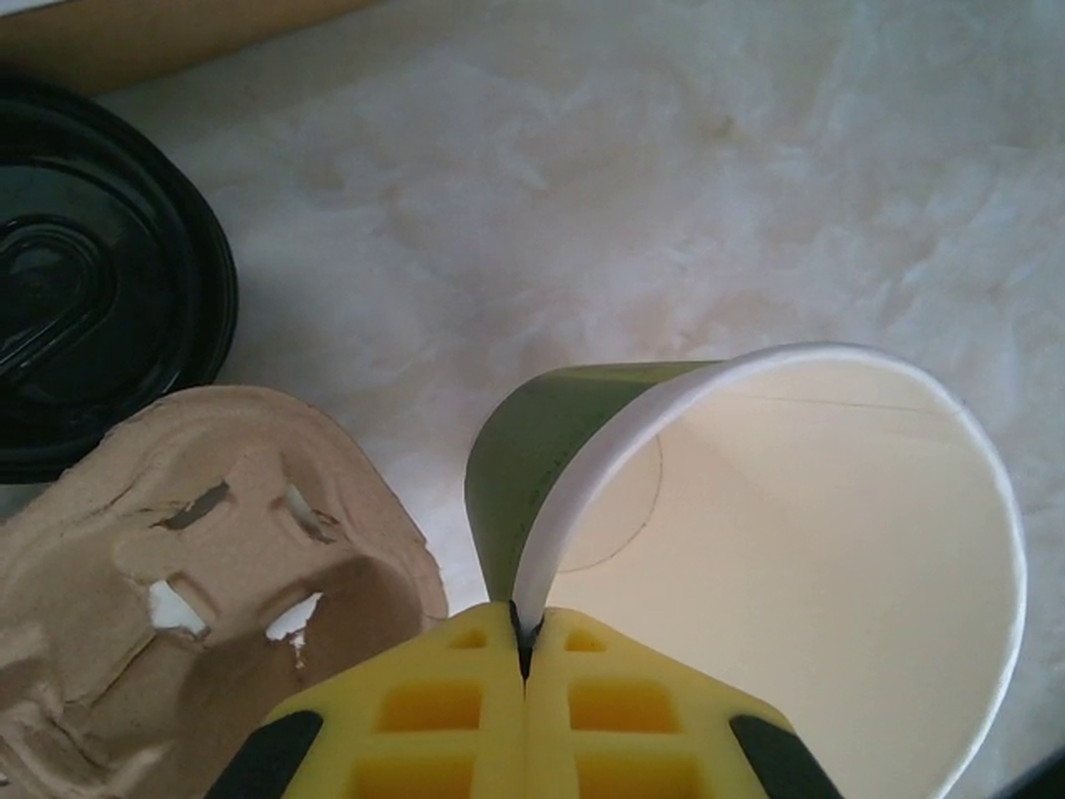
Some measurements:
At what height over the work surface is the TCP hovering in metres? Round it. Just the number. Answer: 0.14
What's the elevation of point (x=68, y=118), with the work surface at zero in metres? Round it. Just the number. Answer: 0.04
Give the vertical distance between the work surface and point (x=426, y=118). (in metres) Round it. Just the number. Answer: 0.00
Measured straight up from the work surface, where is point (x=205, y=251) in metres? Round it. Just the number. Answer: 0.02
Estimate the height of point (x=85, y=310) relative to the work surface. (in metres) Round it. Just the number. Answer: 0.02
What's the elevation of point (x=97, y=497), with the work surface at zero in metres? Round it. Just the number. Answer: 0.05
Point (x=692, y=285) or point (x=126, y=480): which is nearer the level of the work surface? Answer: point (x=692, y=285)
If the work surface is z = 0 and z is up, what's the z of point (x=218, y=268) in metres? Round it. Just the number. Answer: 0.02
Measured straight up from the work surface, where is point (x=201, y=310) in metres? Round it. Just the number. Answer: 0.02
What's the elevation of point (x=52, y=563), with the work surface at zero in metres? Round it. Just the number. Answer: 0.04
